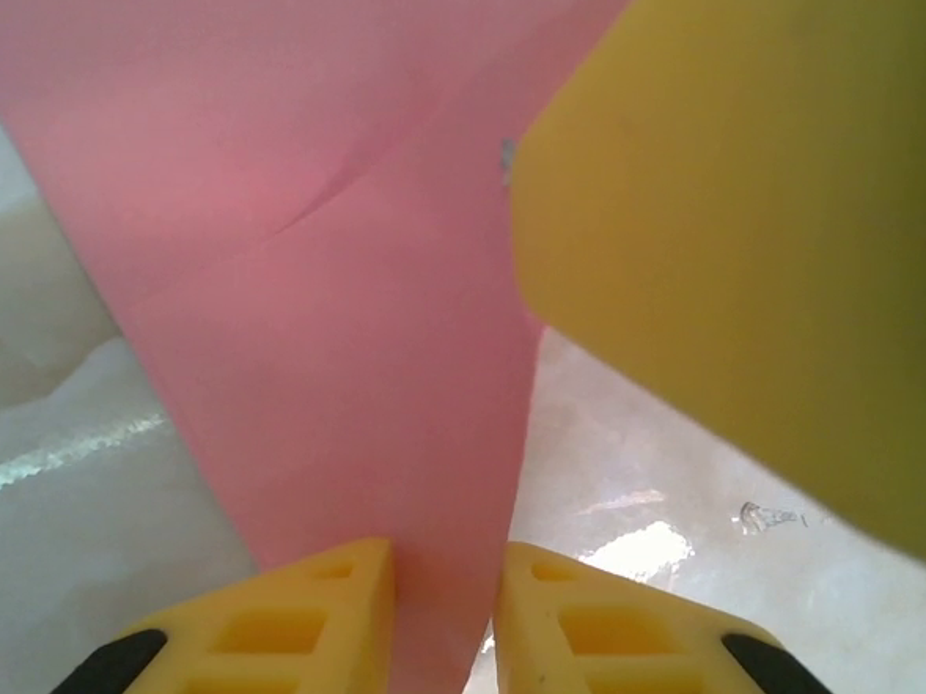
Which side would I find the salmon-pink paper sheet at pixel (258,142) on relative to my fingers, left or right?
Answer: left
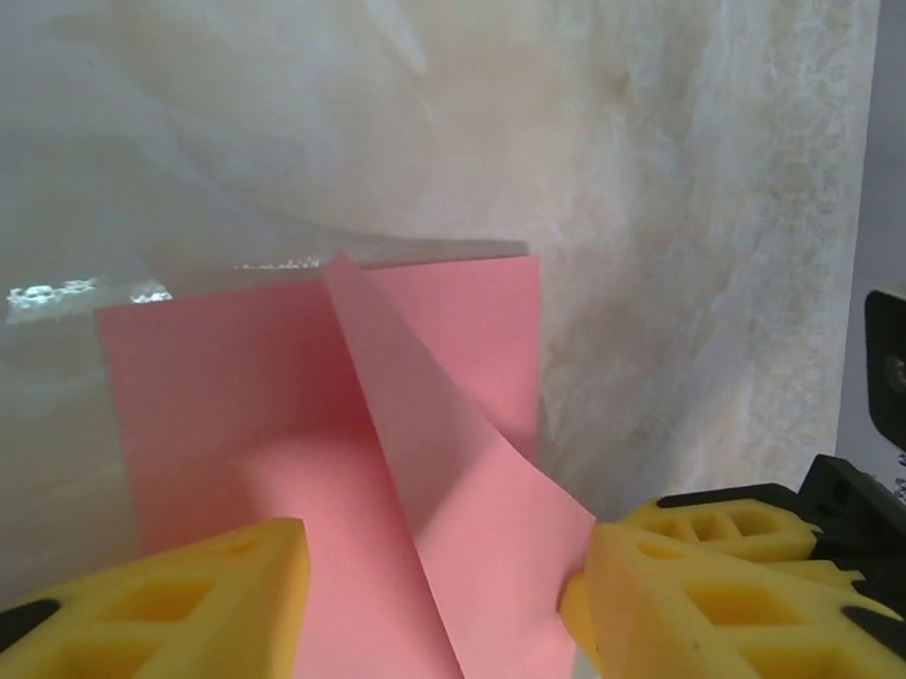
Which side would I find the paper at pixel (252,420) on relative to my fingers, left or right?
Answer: left
